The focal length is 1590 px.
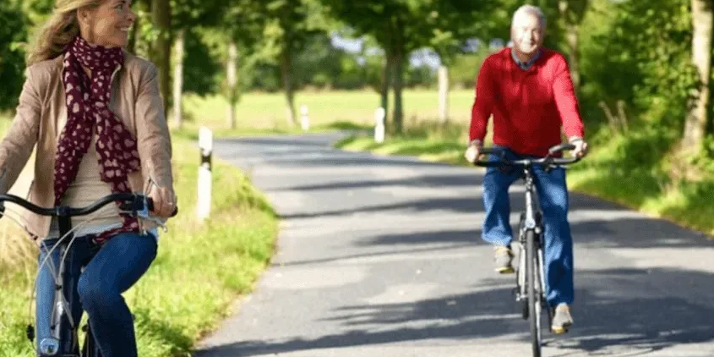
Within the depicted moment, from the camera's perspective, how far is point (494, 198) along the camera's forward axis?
10081mm

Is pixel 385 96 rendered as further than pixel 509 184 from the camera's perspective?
Yes

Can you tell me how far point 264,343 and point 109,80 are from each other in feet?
17.4

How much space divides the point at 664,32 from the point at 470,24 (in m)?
25.0

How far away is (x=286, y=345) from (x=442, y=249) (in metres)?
6.22

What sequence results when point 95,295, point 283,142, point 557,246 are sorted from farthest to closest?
point 283,142 > point 557,246 > point 95,295

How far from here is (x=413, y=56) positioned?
218ft

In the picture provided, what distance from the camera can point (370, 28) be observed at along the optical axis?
51665 mm

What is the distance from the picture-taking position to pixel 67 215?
495 centimetres

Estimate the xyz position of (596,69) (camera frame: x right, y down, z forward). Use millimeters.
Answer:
(6593, -2993, 43956)

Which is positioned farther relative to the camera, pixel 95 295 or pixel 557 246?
pixel 557 246

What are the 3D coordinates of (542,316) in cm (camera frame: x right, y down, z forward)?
(115, 86, 987)

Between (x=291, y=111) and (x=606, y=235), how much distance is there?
205 ft

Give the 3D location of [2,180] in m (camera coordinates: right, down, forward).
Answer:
(-1.12, 0.01, 5.04)

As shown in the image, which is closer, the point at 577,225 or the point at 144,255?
the point at 144,255

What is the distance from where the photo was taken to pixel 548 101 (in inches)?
384

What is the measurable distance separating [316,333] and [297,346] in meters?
0.54

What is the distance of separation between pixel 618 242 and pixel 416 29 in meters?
35.5

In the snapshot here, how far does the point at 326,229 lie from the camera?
1915cm

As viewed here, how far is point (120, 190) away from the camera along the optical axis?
5.16 metres

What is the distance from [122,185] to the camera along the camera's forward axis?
5153 mm

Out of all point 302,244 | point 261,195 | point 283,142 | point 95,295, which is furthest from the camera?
point 283,142

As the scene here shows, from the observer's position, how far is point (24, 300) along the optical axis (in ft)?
34.2
